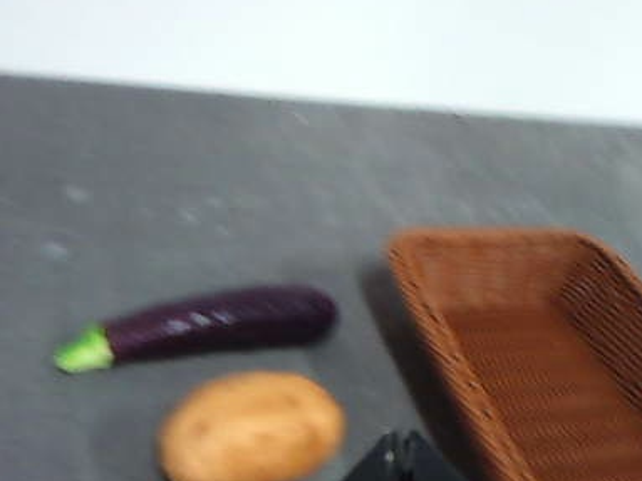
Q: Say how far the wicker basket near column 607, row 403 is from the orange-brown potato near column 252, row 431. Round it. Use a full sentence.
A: From the wicker basket near column 607, row 403 to the orange-brown potato near column 252, row 431 it is 27 cm.
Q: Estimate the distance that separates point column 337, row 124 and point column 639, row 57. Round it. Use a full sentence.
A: The segment joining point column 337, row 124 and point column 639, row 57 has a length of 40 cm.
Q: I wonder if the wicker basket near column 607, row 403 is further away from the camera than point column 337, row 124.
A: No
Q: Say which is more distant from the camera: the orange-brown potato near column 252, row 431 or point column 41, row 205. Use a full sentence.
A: Between the orange-brown potato near column 252, row 431 and point column 41, row 205, the one lying at greater depth is point column 41, row 205.
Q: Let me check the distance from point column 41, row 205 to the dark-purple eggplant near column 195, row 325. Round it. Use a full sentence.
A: The direct distance between point column 41, row 205 and the dark-purple eggplant near column 195, row 325 works out to 18 cm.
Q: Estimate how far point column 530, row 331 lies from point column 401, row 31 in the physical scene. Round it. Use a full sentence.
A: In the real scene, point column 401, row 31 and point column 530, row 331 are separated by 38 cm, point to point.
